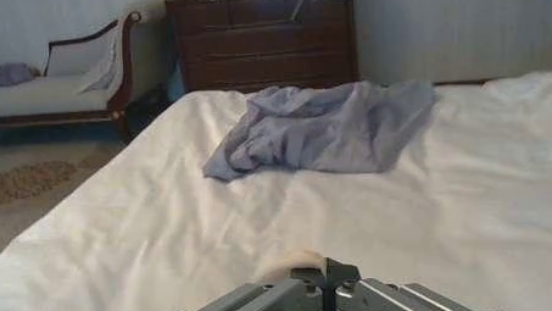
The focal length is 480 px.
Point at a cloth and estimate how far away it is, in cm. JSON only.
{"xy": [353, 128], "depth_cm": 106.6}
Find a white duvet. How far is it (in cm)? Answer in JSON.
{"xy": [537, 203], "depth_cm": 77.8}
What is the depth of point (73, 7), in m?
3.552
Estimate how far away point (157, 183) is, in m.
1.038
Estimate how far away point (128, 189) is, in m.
1.020
